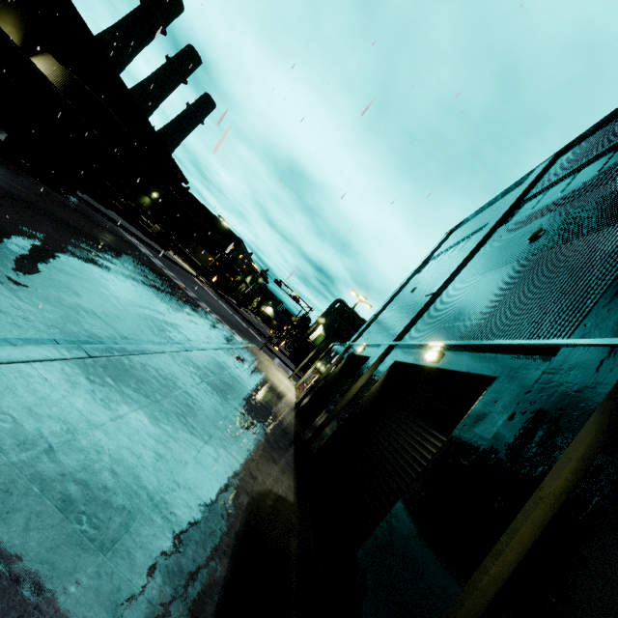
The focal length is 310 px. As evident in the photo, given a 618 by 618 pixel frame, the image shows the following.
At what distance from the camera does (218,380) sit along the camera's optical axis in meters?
10.4

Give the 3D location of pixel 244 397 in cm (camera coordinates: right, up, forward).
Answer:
(-232, -319, 1116)

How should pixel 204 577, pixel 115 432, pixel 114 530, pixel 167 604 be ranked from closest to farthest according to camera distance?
pixel 167 604 < pixel 114 530 < pixel 204 577 < pixel 115 432

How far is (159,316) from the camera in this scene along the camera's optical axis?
12.6 metres

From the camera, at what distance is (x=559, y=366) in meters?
3.68

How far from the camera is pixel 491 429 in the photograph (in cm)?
413

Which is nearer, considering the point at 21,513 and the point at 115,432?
the point at 21,513

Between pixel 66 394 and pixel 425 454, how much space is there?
5723 millimetres

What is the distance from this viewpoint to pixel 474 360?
5824mm

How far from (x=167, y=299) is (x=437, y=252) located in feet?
52.5

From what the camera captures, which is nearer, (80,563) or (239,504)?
(80,563)

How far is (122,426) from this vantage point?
15.0ft

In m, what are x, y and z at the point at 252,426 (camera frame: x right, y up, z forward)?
(-1.67, -3.47, 9.15)

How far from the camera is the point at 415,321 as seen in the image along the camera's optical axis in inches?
434

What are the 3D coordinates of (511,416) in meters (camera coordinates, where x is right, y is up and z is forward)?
(2.43, -1.29, 3.71)

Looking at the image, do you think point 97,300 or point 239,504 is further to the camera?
point 97,300

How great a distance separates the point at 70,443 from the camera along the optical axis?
359 centimetres

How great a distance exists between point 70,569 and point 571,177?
13882mm

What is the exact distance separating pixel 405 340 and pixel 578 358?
7062 millimetres

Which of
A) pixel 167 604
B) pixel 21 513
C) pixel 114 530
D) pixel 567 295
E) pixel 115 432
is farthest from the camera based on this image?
pixel 567 295

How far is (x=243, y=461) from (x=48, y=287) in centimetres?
597

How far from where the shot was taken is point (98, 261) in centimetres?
1240

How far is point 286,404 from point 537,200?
1395 cm
